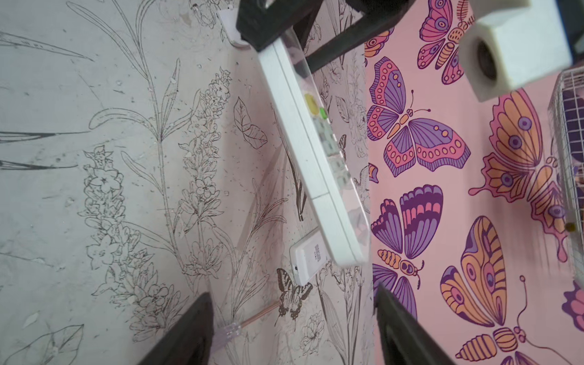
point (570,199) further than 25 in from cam nope
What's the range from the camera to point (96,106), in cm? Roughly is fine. It's about 19 cm away.
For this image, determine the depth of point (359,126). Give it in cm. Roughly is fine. I'd estimate 57 cm.
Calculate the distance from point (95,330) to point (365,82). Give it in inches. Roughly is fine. approx 26 in
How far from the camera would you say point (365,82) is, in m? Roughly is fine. It's roughly 0.62 m from the lens.
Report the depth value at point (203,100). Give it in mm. Somewhere near 256 mm.
